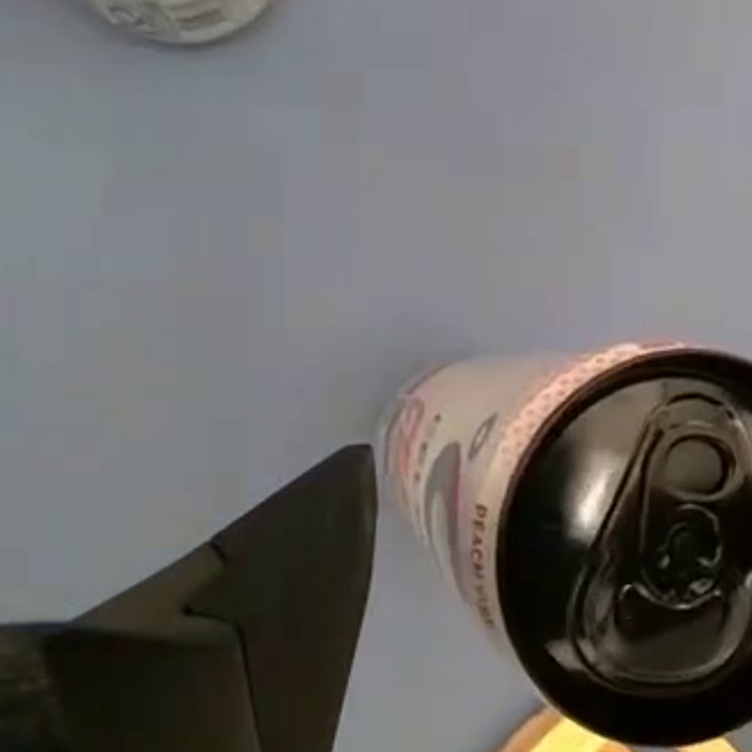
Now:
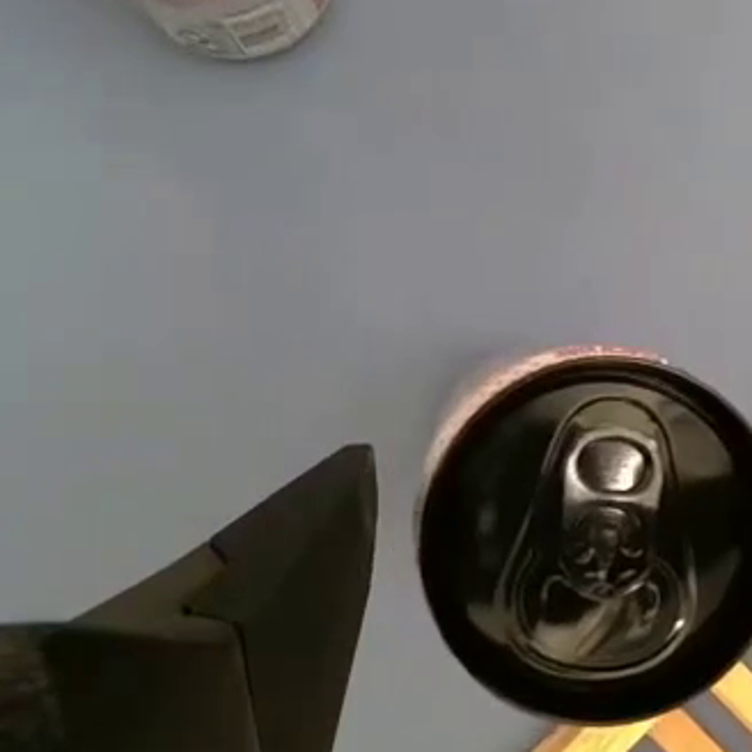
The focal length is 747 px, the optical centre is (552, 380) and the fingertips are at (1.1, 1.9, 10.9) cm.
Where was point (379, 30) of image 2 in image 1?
[329, 23]
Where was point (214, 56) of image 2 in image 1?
[151, 38]
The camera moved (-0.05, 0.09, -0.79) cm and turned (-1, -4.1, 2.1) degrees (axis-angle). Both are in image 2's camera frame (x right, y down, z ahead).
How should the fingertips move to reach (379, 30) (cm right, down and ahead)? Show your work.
Same point in image 1: (329, 23)
Lens distortion: small
Corrected for the turn = (329, 23) rotated by (1, 4.1, -2.1) degrees = (372, 21)
Shift in y = 21 − 30 = -9 px, too small to triangulate
Depth by eye ≈ 27.3 cm
Right of the camera = (x − centre x) × depth / focal length = (379 − 552) × 27.3 / 747 = -6.3 cm
Down from the camera = (y − centre y) × depth / focal length = (30 − 380) × 27.3 / 747 = -12.8 cm
Offset = (right, down, depth) − fingertips = (-6.3, -12.8, 27.3) − (1.1, 1.9, 10.9) = (-7.4, -14.7, 16.4) cm
If I closed now, would that point be between the fingertips? no
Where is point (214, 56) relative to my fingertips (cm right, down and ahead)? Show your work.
Same point in image 1: (151, 38)
Lens distortion: small, but the point shifts too little to triangulate reliably
Depth by eye ≈ 23.9 cm
Right of the camera ≈ -10.9 cm
Down from the camera ≈ -10.5 cm
Offset = (right, down, depth) − fingertips = (-10.9, -10.5, 23.9) − (1.1, 1.9, 10.9) = (-12.0, -12.4, 13.0) cm
If I closed now, would that point be between the fingertips? no
